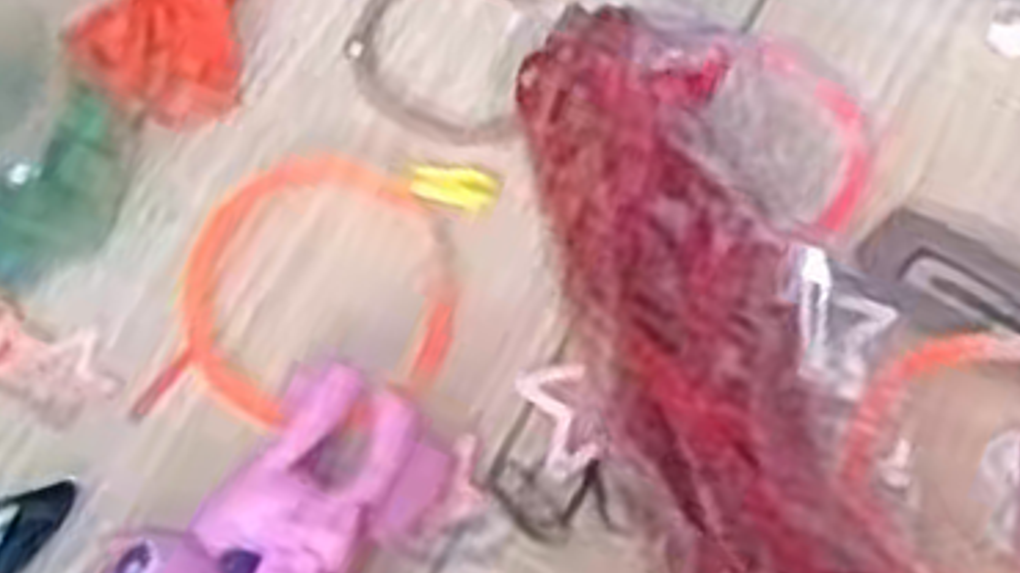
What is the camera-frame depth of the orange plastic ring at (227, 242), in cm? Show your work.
Edge pixels: (178, 290), (460, 290)
Real span across the view ≈ 6.9 cm
Span in pixels = 460 - 178 = 282 px
Focal length ≈ 2170 px
Depth = focal length * real span / span in pixels = 2170 * 6.9 / 282 = 53.1 cm
